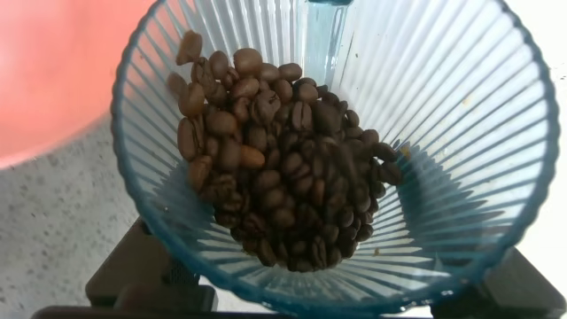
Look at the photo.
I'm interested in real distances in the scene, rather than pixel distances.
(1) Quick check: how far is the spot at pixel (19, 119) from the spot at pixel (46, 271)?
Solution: 4.6 in.
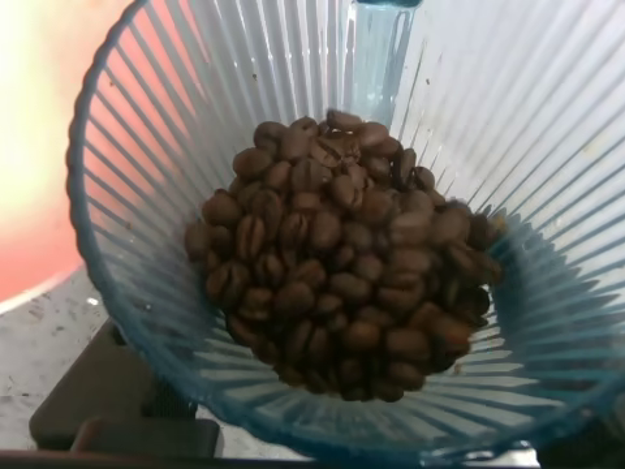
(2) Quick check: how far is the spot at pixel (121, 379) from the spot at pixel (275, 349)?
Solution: 1.5 in.
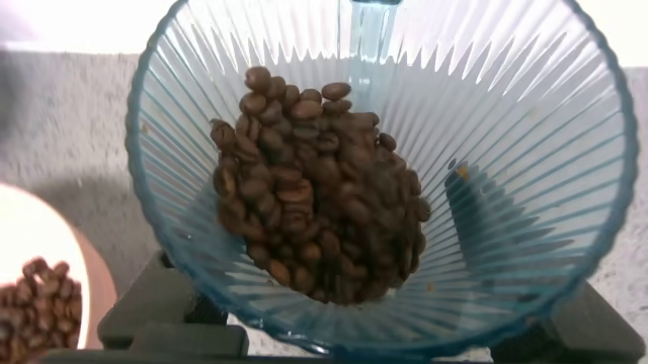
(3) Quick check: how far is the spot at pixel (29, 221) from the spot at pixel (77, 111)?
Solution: 4.9 in.
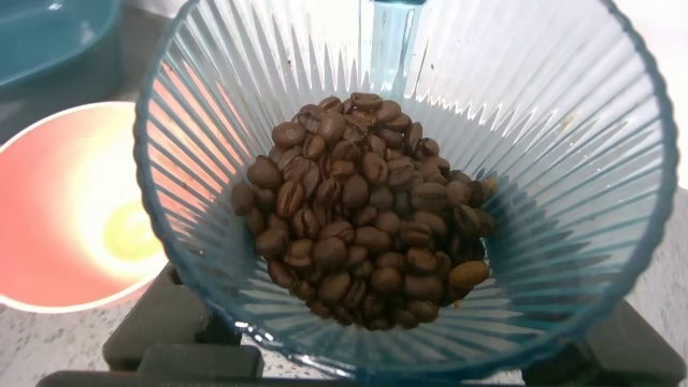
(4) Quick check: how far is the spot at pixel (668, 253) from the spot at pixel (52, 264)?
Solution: 20.3 in.
